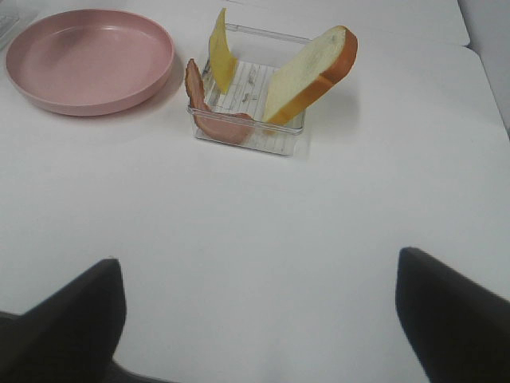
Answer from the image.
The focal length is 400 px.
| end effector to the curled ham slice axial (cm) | 35.2 |
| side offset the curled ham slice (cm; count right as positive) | -2.5 |
